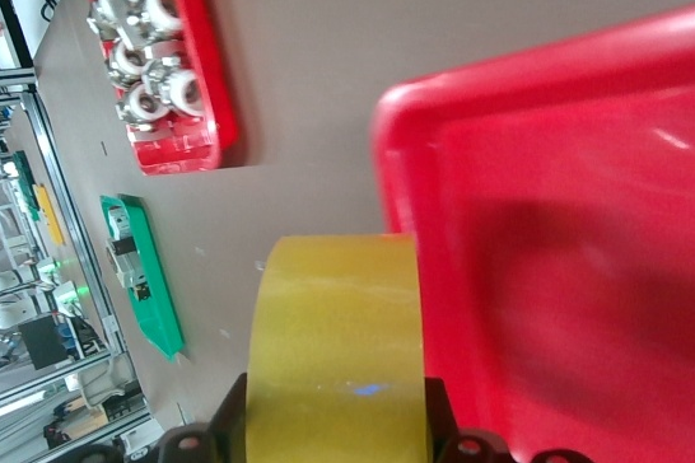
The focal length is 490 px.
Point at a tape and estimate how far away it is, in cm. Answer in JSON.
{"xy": [336, 387], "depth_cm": 12.7}
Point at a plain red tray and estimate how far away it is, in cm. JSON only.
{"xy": [584, 186], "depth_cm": 21.5}
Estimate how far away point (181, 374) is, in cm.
107.7
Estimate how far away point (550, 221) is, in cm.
23.4
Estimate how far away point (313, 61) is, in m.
0.348
